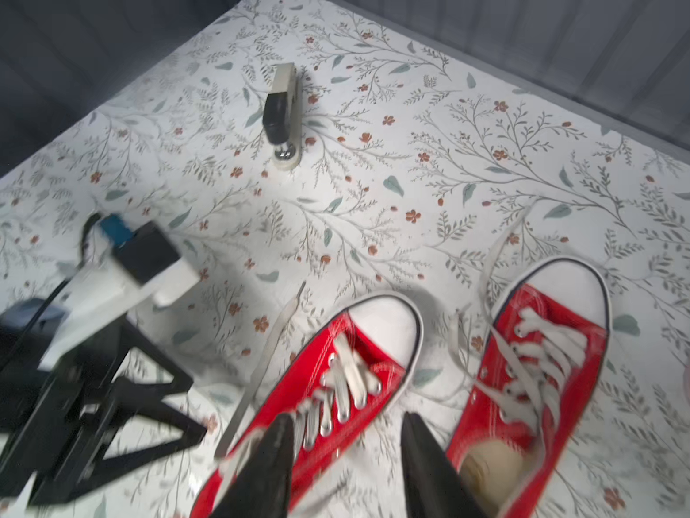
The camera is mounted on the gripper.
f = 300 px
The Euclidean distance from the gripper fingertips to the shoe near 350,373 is 141 mm.
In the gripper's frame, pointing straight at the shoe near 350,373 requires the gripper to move down.
